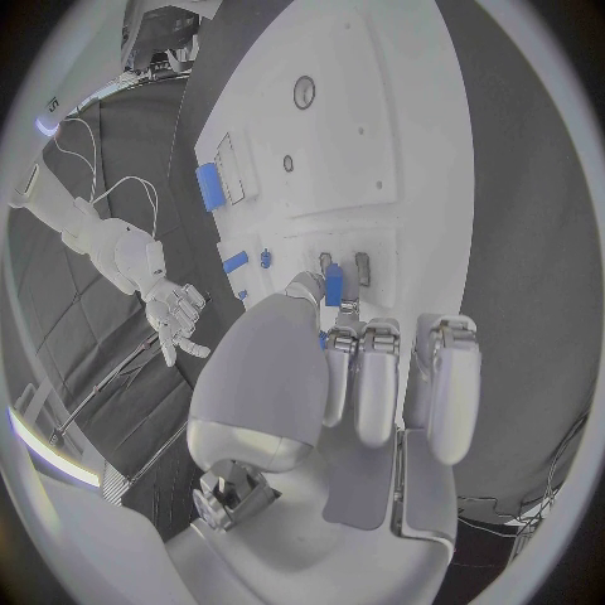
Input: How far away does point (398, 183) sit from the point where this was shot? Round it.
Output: ~3 in
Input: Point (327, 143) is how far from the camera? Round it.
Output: ~4 in
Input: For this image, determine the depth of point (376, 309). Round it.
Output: ~5 in
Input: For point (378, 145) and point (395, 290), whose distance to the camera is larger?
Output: Point (395, 290)
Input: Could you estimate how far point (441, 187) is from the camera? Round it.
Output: ~3 in
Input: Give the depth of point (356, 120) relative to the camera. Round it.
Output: ~3 in
